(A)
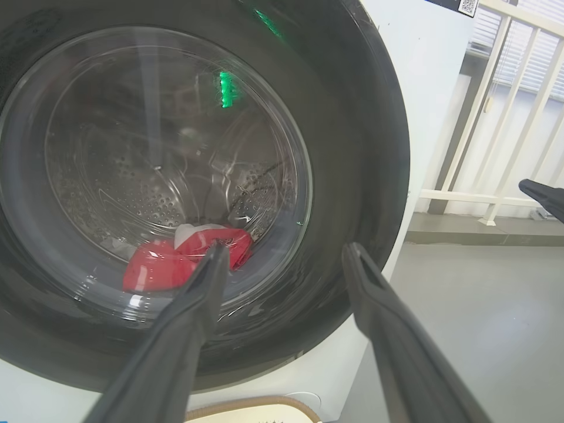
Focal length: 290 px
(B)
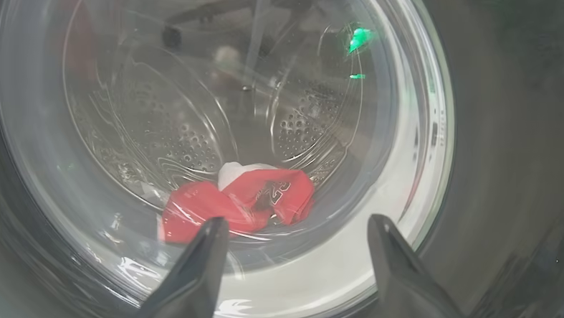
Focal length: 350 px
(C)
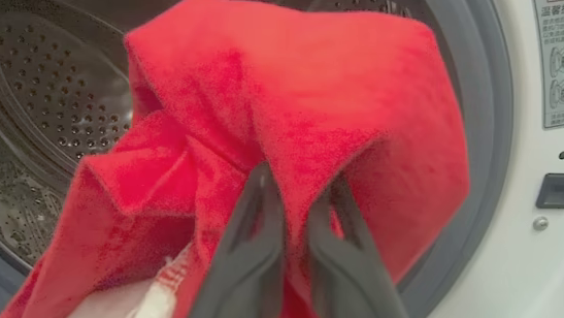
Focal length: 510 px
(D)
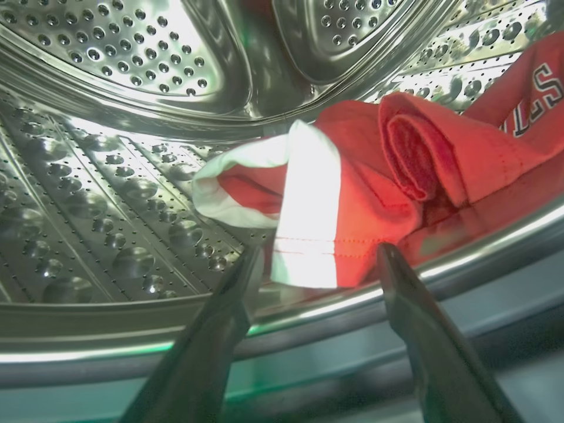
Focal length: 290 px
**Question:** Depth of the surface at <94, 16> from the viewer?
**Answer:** 270 millimeters

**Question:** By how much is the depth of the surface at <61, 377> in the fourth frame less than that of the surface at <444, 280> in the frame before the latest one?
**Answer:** 194 millimeters

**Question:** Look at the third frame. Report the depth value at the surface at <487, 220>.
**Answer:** 280 millimeters

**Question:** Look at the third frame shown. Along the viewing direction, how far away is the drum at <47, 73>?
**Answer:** 577 millimeters

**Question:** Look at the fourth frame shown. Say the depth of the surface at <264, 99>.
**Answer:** 335 millimeters

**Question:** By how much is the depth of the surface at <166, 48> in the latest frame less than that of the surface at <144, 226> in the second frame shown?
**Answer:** 58 millimeters

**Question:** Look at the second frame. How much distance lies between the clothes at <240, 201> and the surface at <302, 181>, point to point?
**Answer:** 74 millimeters

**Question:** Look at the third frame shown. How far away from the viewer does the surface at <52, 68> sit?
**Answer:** 575 millimeters

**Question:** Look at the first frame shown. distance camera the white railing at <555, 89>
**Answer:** 1360 millimeters

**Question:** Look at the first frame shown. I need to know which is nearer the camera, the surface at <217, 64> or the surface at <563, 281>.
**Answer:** the surface at <217, 64>

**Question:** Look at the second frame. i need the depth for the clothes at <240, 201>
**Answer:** 395 millimeters

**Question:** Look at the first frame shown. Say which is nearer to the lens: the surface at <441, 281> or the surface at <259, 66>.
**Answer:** the surface at <259, 66>

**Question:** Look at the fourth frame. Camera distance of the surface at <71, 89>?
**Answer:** 304 millimeters

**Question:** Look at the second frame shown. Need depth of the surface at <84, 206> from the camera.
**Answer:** 319 millimeters

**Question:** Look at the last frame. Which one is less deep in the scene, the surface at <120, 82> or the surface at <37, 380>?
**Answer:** the surface at <37, 380>

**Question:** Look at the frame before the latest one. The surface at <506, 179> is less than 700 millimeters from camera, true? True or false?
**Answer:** true

